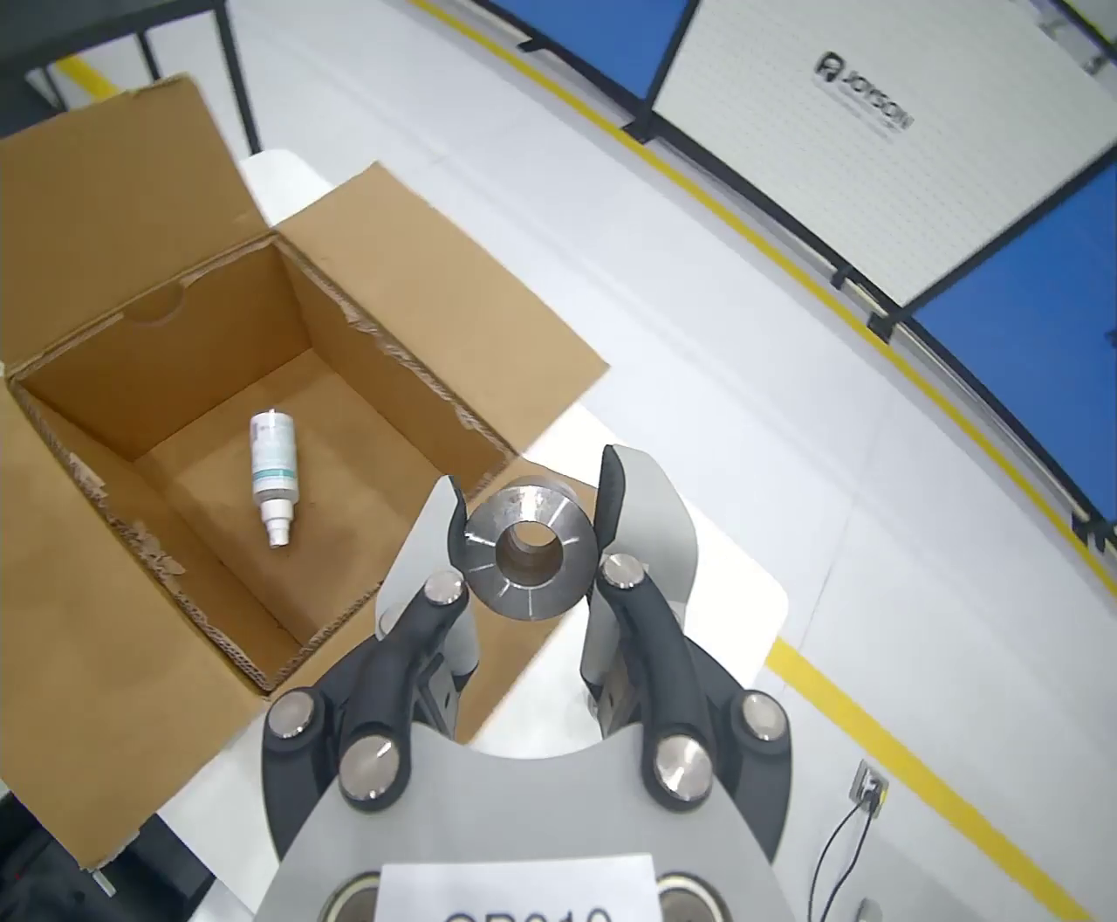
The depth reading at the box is 0.326 meters.
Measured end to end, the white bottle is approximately 0.131 meters.
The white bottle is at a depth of 0.399 meters.
